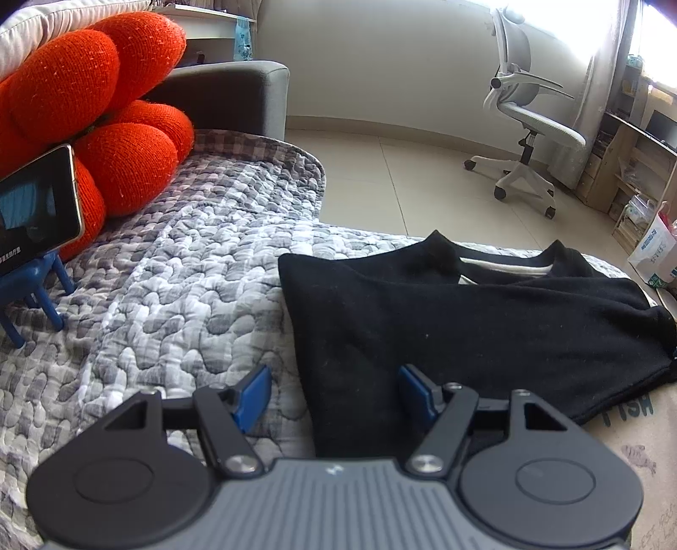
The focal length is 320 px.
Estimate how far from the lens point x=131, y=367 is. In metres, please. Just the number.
0.157
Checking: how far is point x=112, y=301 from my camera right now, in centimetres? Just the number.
20.5
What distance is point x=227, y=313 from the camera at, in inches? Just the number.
7.3
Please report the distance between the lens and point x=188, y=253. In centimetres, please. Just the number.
24.0
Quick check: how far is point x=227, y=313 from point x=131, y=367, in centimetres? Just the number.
7.0
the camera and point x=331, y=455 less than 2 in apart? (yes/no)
no
